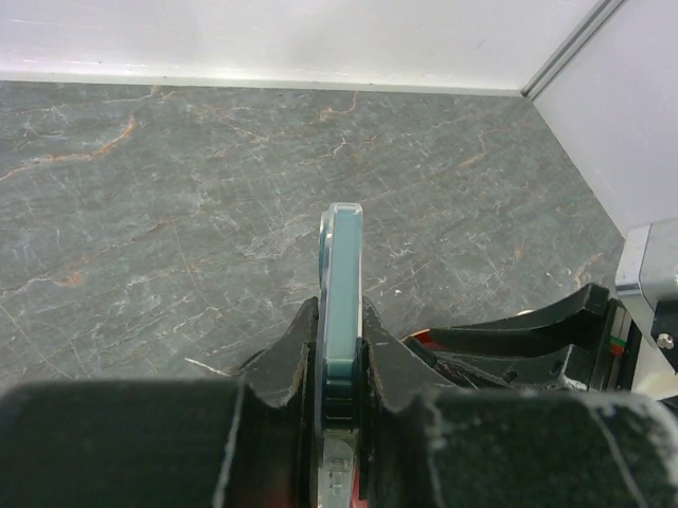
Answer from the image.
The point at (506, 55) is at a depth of 78.4 cm.
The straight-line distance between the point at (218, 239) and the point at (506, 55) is 65.9 cm.
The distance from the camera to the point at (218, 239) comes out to 46.8 cm.
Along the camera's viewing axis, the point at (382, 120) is 66.5 cm out.
